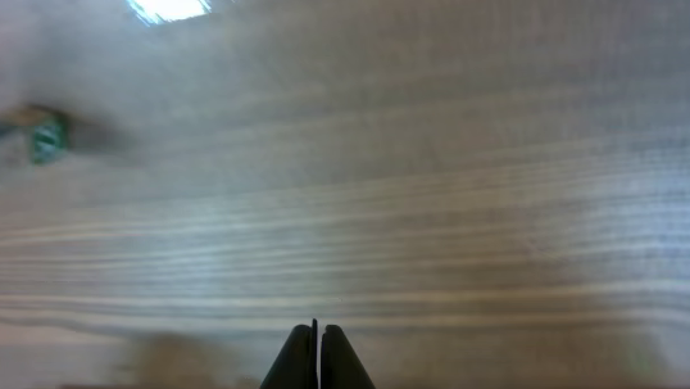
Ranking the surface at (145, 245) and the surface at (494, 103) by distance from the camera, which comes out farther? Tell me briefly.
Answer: Looks like the surface at (145, 245).
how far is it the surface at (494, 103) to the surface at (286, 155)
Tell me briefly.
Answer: Just about 0.129 m.
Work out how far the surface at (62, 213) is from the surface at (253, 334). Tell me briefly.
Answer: About 0.186 m apart.
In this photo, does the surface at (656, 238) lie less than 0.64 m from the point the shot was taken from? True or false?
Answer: true
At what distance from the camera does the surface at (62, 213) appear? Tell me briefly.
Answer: 0.320 m.
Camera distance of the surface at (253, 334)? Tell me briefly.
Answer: It's roughly 0.357 m from the lens.
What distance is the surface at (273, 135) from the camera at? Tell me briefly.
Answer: That's 0.265 m.
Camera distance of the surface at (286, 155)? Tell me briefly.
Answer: Its depth is about 0.271 m.
